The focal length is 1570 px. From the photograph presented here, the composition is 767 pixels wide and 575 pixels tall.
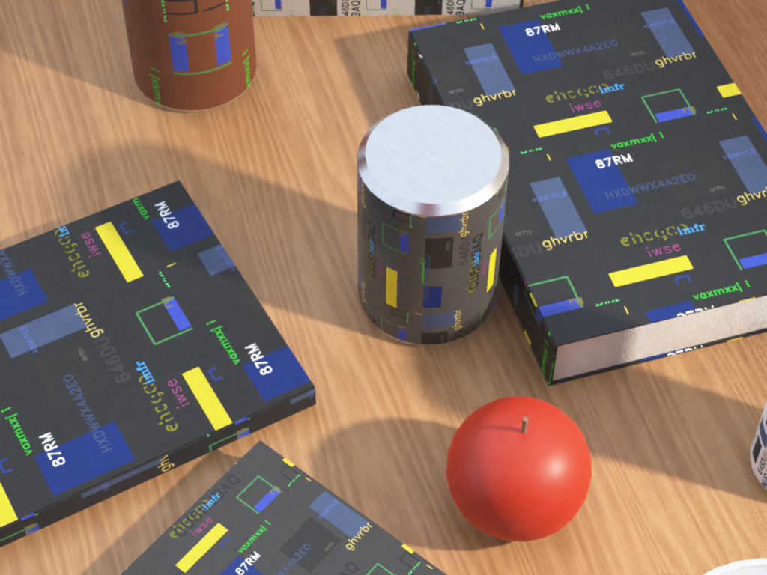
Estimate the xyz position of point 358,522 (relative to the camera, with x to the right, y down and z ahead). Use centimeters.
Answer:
(-1.2, 11.0, 73.8)

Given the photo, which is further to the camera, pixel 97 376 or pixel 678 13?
pixel 678 13

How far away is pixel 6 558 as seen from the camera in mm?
743

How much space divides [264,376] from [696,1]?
4.588 ft

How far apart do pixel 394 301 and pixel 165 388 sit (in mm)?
123

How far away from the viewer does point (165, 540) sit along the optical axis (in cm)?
73.1

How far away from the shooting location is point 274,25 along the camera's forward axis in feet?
3.216

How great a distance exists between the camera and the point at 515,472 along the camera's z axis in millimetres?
707

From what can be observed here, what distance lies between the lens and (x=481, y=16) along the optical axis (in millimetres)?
935

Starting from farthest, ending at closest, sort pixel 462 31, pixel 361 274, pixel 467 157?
1. pixel 462 31
2. pixel 361 274
3. pixel 467 157

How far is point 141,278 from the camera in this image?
832 mm

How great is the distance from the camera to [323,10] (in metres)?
0.983

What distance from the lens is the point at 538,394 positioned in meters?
0.805

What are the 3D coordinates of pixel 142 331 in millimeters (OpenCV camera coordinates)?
(-124, 23, 810)

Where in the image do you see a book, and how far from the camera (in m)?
(613, 177), 0.854 m

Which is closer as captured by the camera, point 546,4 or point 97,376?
point 97,376

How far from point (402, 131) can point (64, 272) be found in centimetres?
20.2

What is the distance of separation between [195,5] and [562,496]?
0.346m
